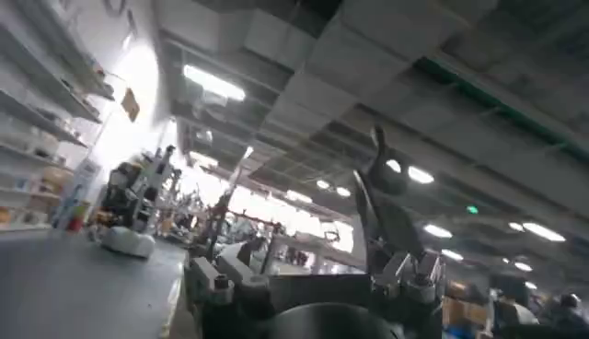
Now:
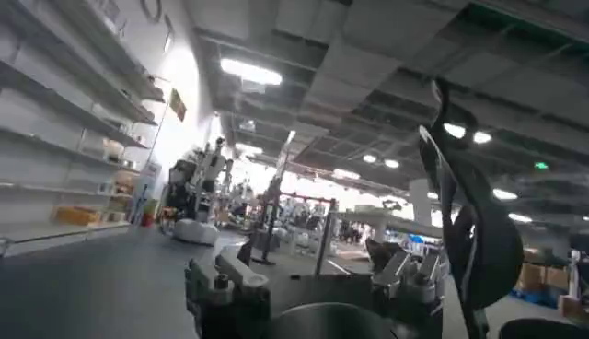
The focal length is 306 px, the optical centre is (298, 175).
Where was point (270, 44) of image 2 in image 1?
[236, 60]
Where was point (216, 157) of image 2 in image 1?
[164, 164]
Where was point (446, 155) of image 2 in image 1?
[373, 203]
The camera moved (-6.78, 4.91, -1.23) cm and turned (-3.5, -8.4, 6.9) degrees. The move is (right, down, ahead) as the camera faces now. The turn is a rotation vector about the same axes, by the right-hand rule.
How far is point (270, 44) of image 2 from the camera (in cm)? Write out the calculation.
Same point in image 1: (236, 60)
Lens distortion: small
Corrected for the turn = (236, 60) rotated by (3.5, 8.4, -6.9) degrees = (266, 47)
Parallax in x = 266 − 270 = -4 px, too small to triangulate
Estimated depth ≈ 588.8 cm
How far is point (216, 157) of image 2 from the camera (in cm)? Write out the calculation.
Same point in image 1: (164, 164)
Lens distortion: small
Corrected for the turn = (164, 164) rotated by (3.5, 8.4, -6.9) degrees = (213, 159)
Parallax in x = 213 − 216 = -3 px, too small to triangulate
Estimated depth ≈ 480.0 cm
